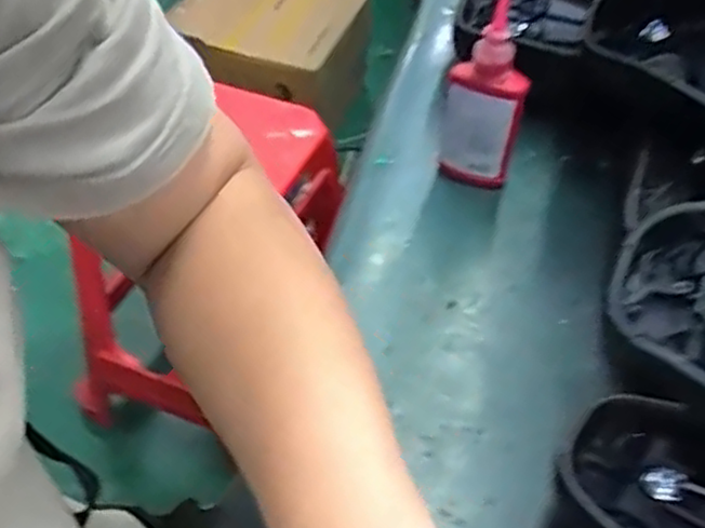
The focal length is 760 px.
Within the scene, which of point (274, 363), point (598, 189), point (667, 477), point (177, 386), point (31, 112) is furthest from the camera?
point (177, 386)

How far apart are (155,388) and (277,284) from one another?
0.881 meters

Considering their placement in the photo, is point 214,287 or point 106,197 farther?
point 214,287

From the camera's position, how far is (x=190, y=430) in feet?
4.123

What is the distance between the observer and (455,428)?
44.6 cm

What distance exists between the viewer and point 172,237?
0.342m

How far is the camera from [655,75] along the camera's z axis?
21.05 inches

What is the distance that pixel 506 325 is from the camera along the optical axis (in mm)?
504

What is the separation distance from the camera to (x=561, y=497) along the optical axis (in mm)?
391

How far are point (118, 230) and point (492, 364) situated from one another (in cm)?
24.8

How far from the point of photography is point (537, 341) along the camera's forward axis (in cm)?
48.4

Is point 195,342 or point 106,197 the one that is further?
point 195,342

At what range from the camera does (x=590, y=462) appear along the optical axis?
0.384 m

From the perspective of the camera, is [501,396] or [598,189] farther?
[598,189]

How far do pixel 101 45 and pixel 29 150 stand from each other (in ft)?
0.132

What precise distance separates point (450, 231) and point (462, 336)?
3.77 inches

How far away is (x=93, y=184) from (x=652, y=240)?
25.0 centimetres

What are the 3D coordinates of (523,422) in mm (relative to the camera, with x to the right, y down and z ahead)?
(99, 92, 436)

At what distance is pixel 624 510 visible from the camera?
0.359 m

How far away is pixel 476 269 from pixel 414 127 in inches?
6.23

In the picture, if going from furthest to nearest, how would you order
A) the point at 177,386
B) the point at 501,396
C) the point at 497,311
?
1. the point at 177,386
2. the point at 497,311
3. the point at 501,396

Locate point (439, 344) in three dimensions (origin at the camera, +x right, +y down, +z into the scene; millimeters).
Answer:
(57, 54, 501)

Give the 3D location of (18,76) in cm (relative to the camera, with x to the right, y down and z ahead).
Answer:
(-9.9, -5.6, 23.0)
